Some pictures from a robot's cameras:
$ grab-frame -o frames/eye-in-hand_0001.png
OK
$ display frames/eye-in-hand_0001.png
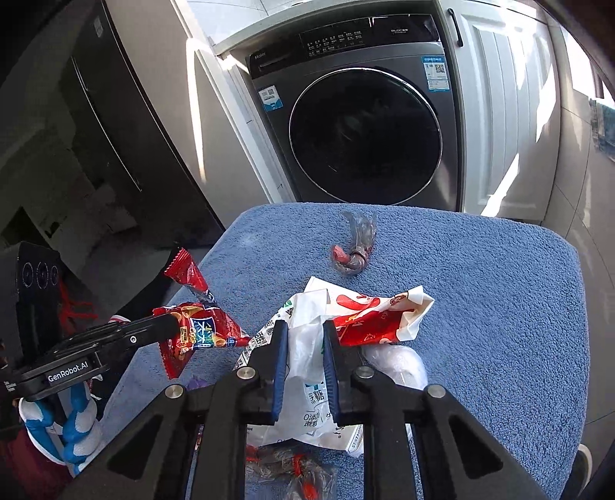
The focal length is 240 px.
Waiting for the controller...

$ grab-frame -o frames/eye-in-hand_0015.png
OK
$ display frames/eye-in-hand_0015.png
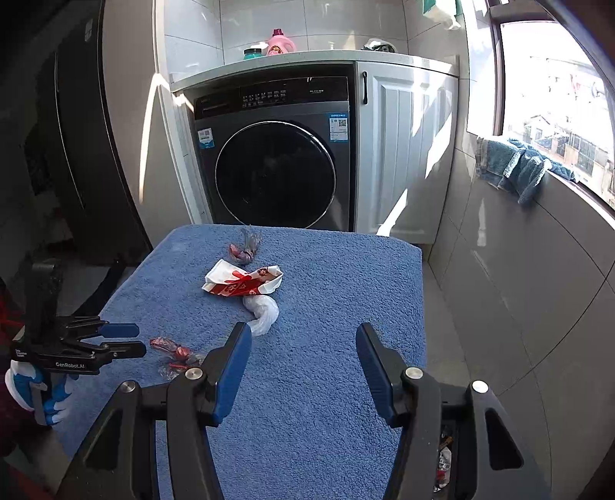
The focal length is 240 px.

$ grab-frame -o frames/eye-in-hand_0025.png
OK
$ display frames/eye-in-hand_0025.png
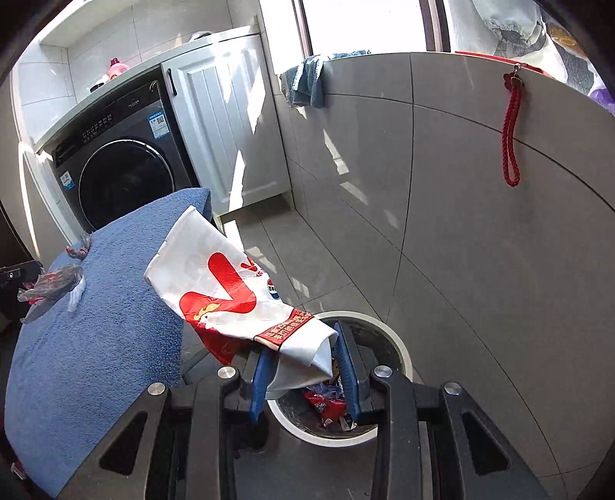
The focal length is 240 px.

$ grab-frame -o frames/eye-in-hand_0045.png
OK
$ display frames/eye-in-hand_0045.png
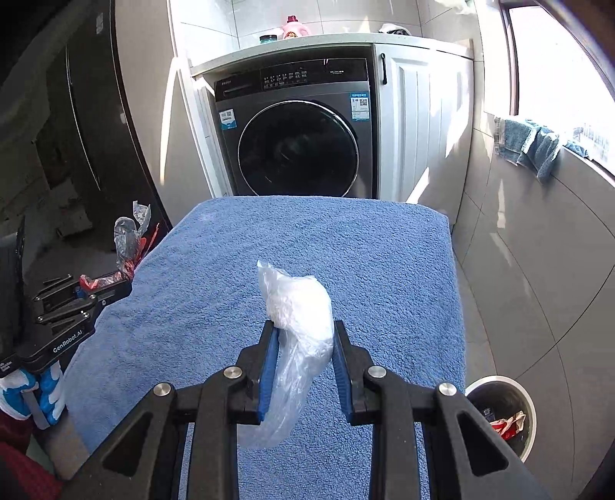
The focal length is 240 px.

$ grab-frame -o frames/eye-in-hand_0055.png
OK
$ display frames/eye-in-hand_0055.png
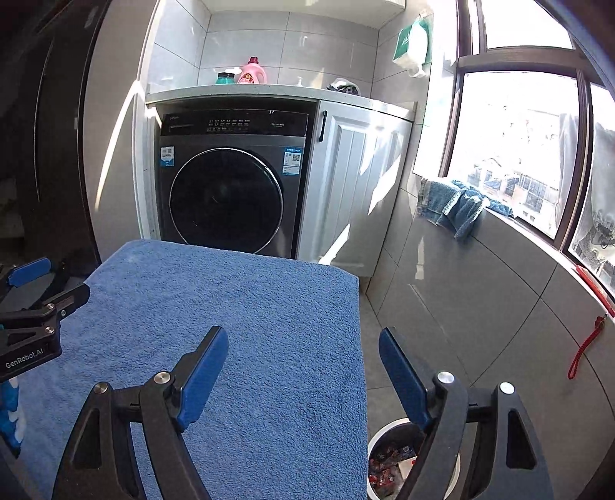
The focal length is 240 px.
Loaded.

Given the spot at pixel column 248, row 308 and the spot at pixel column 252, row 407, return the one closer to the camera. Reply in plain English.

The closer one is the spot at pixel column 252, row 407.

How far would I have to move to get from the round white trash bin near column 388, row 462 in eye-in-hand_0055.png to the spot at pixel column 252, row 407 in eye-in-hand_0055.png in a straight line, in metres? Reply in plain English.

About 0.472 meters.

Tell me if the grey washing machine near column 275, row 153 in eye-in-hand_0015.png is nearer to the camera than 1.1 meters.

Yes.

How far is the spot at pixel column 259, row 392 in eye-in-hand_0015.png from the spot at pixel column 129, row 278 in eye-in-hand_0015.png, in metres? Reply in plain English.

Roughly 0.409 meters in a straight line.

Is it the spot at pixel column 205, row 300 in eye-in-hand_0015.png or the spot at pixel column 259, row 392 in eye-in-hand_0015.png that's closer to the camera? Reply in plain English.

The spot at pixel column 259, row 392 in eye-in-hand_0015.png is nearer.

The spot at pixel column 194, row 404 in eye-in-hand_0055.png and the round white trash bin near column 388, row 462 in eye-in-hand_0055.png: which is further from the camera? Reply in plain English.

The round white trash bin near column 388, row 462 in eye-in-hand_0055.png is the more distant one.

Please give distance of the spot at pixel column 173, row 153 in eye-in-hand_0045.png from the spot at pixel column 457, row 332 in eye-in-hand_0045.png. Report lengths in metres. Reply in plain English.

Approximately 1.100 meters.

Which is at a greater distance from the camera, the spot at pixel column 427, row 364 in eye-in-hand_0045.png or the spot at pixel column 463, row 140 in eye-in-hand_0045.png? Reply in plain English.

It would be the spot at pixel column 463, row 140 in eye-in-hand_0045.png.

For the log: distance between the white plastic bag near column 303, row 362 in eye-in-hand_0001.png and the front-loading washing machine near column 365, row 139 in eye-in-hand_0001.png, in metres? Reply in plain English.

Around 0.684 meters.

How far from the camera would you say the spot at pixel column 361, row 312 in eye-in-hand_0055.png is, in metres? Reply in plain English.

Roughly 1.142 meters from the viewpoint.

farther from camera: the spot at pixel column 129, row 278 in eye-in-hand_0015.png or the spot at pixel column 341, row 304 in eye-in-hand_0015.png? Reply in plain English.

I think the spot at pixel column 129, row 278 in eye-in-hand_0015.png.

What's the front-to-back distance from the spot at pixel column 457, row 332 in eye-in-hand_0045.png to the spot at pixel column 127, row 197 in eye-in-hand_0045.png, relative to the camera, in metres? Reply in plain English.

by 0.821 meters

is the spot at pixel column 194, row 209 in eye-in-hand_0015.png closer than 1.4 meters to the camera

Yes.

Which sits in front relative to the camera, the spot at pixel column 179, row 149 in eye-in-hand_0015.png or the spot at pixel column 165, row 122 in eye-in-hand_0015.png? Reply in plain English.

The spot at pixel column 165, row 122 in eye-in-hand_0015.png is closest.

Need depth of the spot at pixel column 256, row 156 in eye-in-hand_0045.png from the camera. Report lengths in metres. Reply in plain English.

0.856 meters or so.

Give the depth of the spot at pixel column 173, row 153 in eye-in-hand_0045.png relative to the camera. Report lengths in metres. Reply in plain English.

The camera is 0.814 meters from the spot at pixel column 173, row 153 in eye-in-hand_0045.png.

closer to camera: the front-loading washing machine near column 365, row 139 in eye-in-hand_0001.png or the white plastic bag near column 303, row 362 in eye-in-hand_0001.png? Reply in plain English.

The white plastic bag, I think.

